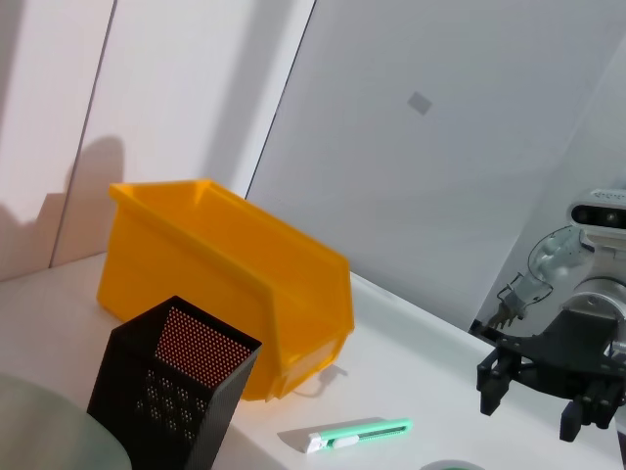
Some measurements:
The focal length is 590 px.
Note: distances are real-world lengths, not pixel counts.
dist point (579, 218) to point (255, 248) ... 0.30 m
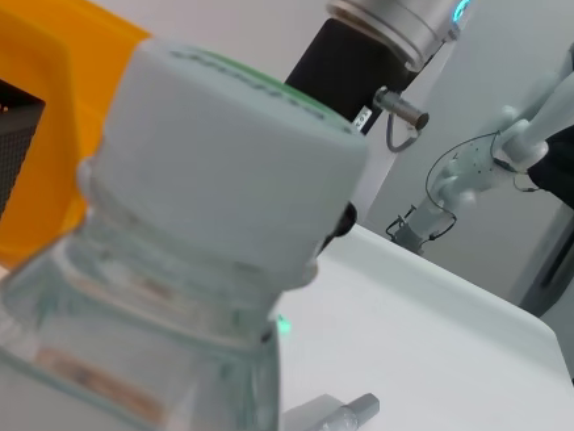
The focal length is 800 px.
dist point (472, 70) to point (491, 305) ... 1.78 m
